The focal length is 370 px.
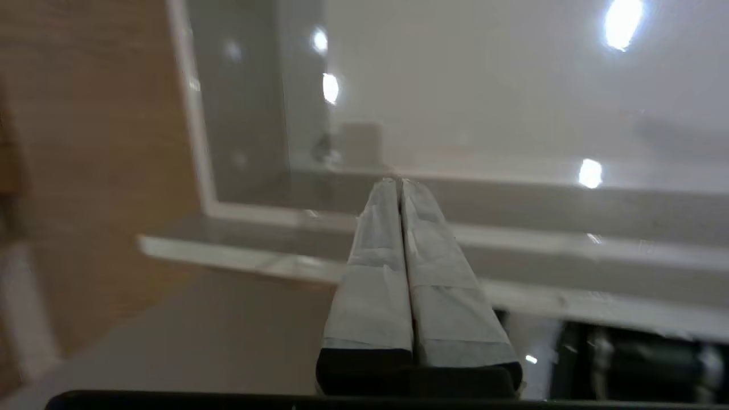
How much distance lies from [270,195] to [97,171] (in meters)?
1.12

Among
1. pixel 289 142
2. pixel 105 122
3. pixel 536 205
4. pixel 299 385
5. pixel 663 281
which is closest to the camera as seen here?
pixel 663 281

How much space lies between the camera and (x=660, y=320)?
0.21m

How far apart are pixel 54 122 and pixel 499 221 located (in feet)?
4.75

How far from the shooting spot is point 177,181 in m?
1.09

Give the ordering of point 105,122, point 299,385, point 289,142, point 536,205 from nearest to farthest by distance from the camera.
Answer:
point 536,205 < point 289,142 < point 299,385 < point 105,122

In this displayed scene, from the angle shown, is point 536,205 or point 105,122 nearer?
point 536,205

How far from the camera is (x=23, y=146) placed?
125.1cm

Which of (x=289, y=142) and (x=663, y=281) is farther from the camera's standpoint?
(x=289, y=142)

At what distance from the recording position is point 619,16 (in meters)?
0.35

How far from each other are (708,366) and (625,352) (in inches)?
4.33

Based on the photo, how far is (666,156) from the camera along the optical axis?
36.8cm

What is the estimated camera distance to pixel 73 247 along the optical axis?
1.34 m

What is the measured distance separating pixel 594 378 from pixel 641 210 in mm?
465

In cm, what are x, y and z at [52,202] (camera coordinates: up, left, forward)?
(3.2, 111.3, 129.8)

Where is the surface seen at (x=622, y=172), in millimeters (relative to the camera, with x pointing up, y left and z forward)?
(40, -267, 382)

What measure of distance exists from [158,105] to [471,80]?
0.96 meters

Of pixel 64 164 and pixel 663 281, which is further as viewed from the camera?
pixel 64 164

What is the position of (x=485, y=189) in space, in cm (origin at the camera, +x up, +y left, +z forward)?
(2.3, -12.7, 39.1)

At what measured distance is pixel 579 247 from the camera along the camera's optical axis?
264mm

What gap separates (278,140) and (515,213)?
0.29m

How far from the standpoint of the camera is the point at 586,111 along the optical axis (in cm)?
37.8

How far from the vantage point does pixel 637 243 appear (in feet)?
0.85
